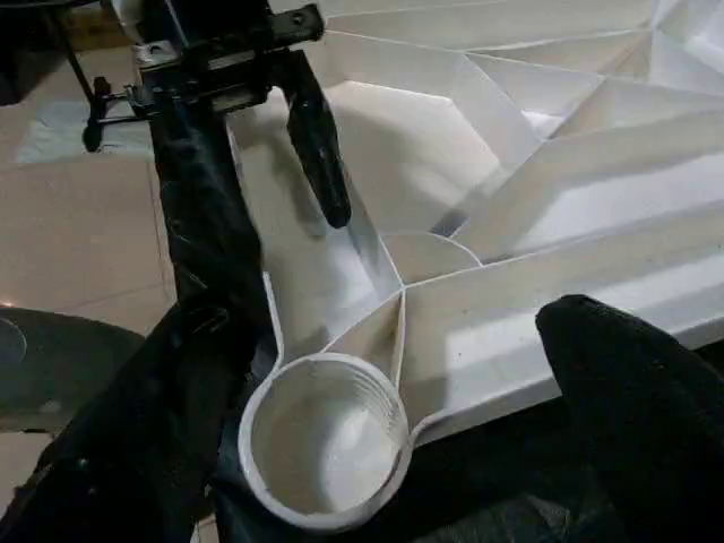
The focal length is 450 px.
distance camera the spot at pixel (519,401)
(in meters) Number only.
0.168

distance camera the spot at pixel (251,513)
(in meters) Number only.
0.156

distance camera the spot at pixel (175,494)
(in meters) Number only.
0.066

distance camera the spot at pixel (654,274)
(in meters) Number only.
0.216

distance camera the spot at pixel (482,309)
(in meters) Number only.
0.195

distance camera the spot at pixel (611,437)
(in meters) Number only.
0.072

